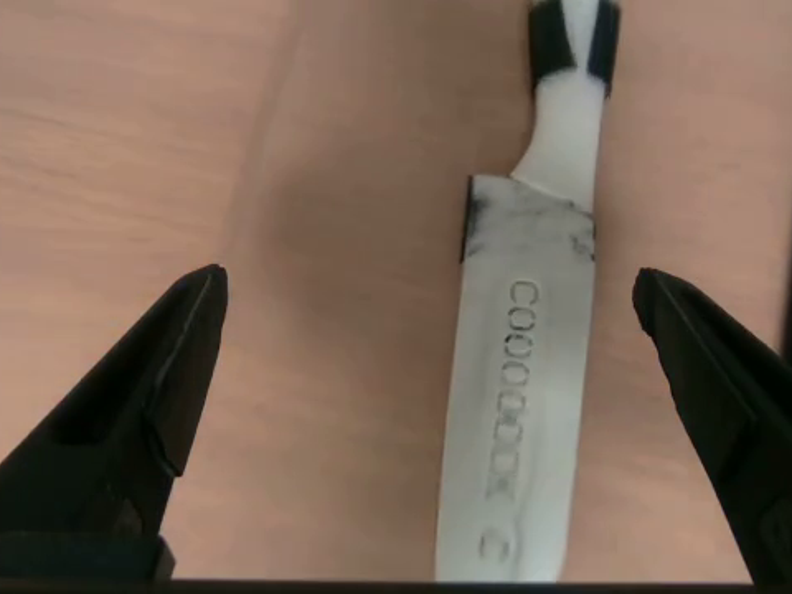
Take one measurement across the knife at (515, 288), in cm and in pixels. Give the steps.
Real size: about 4.8 cm
Opposite edges: (462, 284), (592, 296)
Apparent size = sqrt((592 - 462)^2 + (296 - 284)^2) = 131 px
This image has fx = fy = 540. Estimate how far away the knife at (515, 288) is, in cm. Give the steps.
Distance = focal length * real size / apparent size = 540 * 4.8 / 131 = 19.8 cm
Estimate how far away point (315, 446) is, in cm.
19.3
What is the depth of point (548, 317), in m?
0.189
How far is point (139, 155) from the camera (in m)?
0.216
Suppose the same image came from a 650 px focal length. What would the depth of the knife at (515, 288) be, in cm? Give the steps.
Distance = focal length * real size / apparent size = 650 * 4.8 / 131 = 23.8 cm
